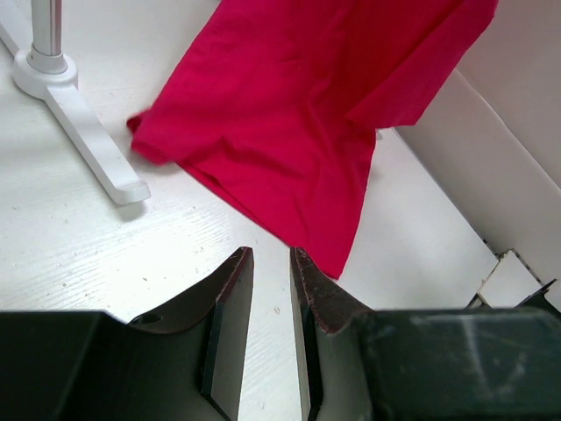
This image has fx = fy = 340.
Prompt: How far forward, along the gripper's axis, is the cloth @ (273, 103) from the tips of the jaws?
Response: 40.5cm

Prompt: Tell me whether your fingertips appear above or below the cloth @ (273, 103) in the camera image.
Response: below

